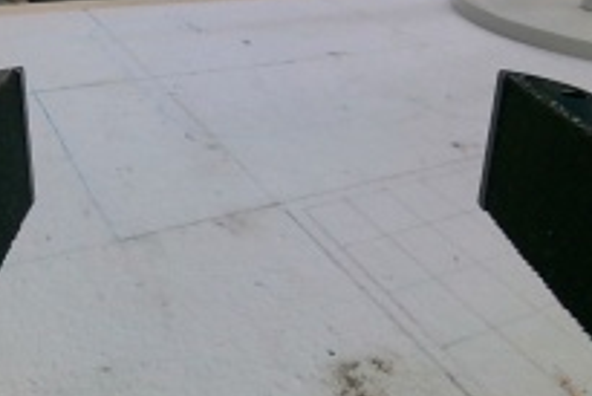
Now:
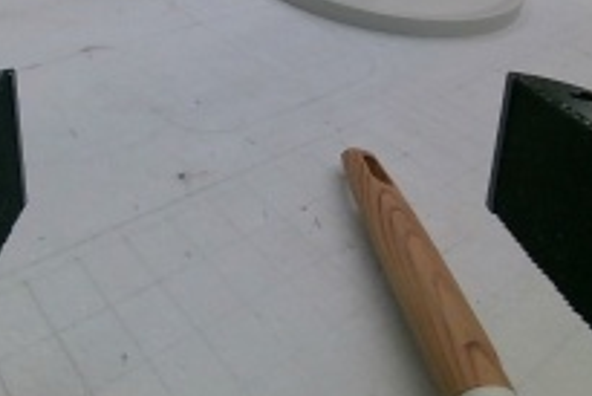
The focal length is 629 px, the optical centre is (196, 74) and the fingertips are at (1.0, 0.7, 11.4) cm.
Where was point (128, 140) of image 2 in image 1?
[396, 116]
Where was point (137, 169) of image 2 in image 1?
[413, 136]
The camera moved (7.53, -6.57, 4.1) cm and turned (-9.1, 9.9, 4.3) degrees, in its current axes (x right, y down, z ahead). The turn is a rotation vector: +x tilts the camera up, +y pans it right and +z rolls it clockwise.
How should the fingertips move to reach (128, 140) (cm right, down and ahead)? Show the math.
Match in image 1: (396, 116)
Lens distortion: small
With the camera's turn undone = (396, 116) rotated by (9.1, -9.9, -4.3) degrees = (281, 5)
Parallax in x = 281 - 128 = 153 px
Pixels from centre = 281 - 196 = 85 px
Depth = (focal length × move right - pixels from centre × move ahead) / parallax = (629 × 7.53 - 85 × 4.1) / 153 = (4736.37 - 348.5) / 153 = 4387.87 / 153 = 28.7 cm
Right of the camera = (x - centre x) × depth / focal length = (128 - 196) × 28.7 / 629 = -3.1 cm
Down from the camera = (y - centre y) × depth / focal length = (140 - 74) × 28.7 / 629 = 3.0 cm
From the fingertips = (right, down, depth) - fingertips = (-3.1, 3.0, 28.7) - (1.0, 0.7, 11.4) = (-4.1, 2.3, 17.3) cm
Between the fingers? no
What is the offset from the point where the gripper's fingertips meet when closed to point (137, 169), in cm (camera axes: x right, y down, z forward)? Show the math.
Match in image 1: (413, 136)
Lens distortion: small
With the camera's turn undone = (413, 136) rotated by (9.1, -9.9, -4.3) degrees = (297, 23)
Parallax in x = 297 - 137 = 160 px
Pixels from centre = 297 - 196 = 101 px
Depth = (focal length × move right - pixels from centre × move ahead) / parallax = (629 × 7.53 - 101 × 4.1) / 160 = (4736.37 - 414.1) / 160 = 4322.27 / 160 = 27.0 cm
Right of the camera = (x - centre x) × depth / focal length = (137 - 196) × 27.0 / 629 = -2.5 cm
Down from the camera = (y - centre y) × depth / focal length = (169 - 74) × 27.0 / 629 = 4.1 cm
From the fingertips = (right, down, depth) - fingertips = (-2.5, 4.1, 27.0) - (1.0, 0.7, 11.4) = (-3.5, 3.4, 15.6) cm
Between the fingers? no
